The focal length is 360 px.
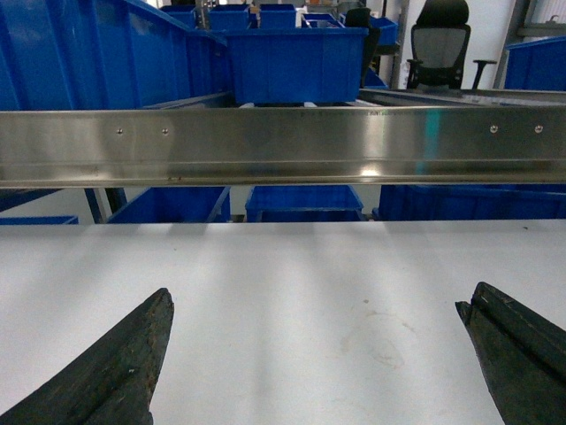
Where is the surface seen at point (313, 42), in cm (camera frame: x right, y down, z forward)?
(5.0, -43.6, 87.3)

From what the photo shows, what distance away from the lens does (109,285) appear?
0.429m

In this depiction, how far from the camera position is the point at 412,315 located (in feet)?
1.254

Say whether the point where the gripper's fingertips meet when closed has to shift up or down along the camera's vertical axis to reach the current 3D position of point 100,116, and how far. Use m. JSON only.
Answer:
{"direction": "up", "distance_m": 0.150}

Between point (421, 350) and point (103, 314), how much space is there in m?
0.333

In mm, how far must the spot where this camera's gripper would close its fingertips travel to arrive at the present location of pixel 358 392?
243

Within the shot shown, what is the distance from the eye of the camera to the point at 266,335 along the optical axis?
361 millimetres

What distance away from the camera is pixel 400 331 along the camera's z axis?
0.363 metres

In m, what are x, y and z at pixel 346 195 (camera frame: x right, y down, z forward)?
(0.229, -0.111, 1.540)

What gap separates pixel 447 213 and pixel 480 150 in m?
0.394

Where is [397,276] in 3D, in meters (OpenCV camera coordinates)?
(0.129, 0.068, 0.441)

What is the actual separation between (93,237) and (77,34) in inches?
10.47

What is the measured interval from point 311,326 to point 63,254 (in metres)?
0.355

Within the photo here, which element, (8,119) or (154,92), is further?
(154,92)

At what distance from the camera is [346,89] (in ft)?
3.045

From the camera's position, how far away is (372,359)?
334 mm

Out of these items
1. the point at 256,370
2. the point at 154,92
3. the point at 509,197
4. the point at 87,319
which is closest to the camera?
the point at 256,370

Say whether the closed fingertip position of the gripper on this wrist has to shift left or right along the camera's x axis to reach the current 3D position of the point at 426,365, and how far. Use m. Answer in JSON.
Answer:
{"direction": "right", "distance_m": 0.114}

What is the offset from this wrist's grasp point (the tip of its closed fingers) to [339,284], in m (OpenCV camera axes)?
(0.046, 0.053, 0.327)

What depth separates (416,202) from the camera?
0.838 metres

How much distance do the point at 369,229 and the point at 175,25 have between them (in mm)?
551

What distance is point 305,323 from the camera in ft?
1.227

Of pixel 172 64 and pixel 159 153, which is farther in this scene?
pixel 172 64

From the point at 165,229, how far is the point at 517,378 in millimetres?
508

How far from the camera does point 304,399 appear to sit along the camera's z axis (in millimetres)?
299

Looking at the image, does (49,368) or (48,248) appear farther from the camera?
(48,248)

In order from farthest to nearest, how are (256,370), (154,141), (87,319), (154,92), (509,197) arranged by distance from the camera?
(509,197)
(154,92)
(154,141)
(87,319)
(256,370)
